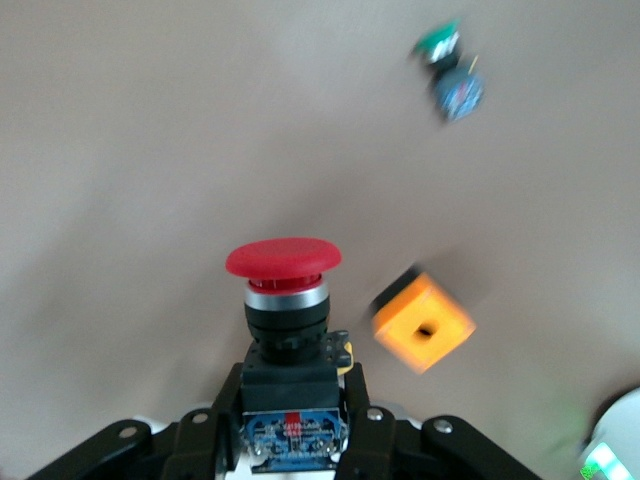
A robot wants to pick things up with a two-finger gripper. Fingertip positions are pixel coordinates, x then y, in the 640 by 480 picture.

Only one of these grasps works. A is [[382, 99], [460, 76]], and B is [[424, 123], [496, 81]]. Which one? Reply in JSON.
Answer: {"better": "B", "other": "finger_hits_object"}

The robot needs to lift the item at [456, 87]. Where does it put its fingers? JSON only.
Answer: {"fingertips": [[420, 87], [477, 60]]}

